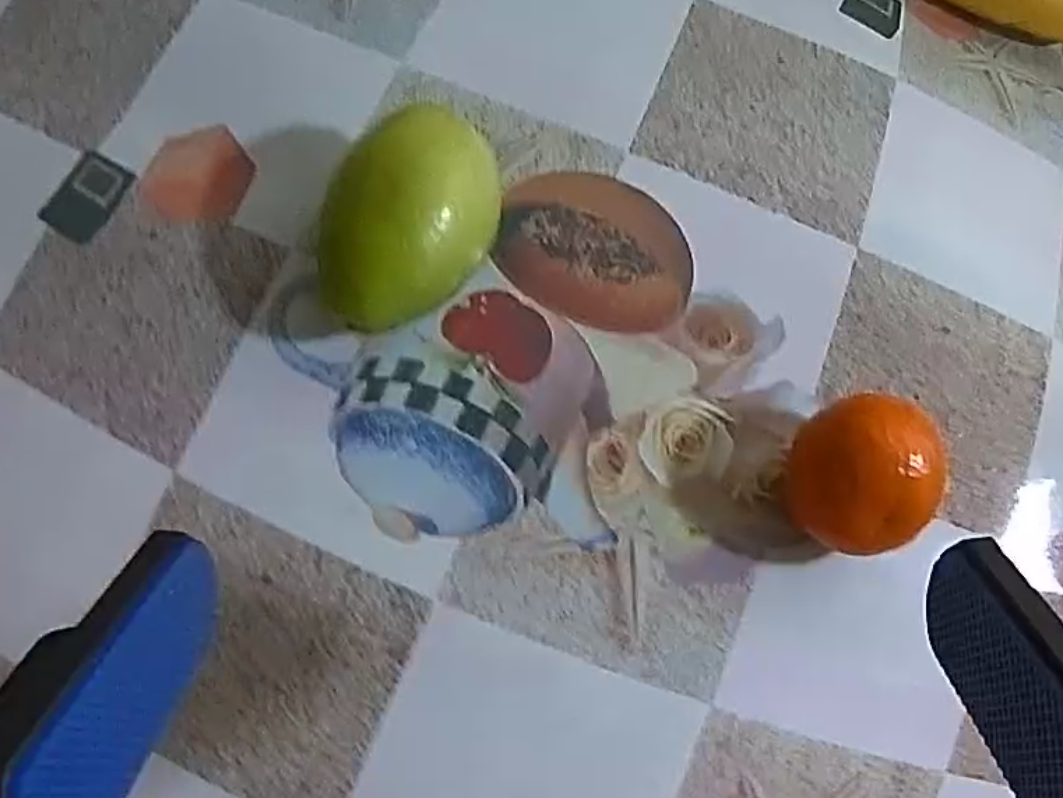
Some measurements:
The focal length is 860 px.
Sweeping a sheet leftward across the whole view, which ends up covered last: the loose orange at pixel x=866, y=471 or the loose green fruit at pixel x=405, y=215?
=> the loose green fruit
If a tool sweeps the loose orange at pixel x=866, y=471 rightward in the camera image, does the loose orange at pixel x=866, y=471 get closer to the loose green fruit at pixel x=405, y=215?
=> no
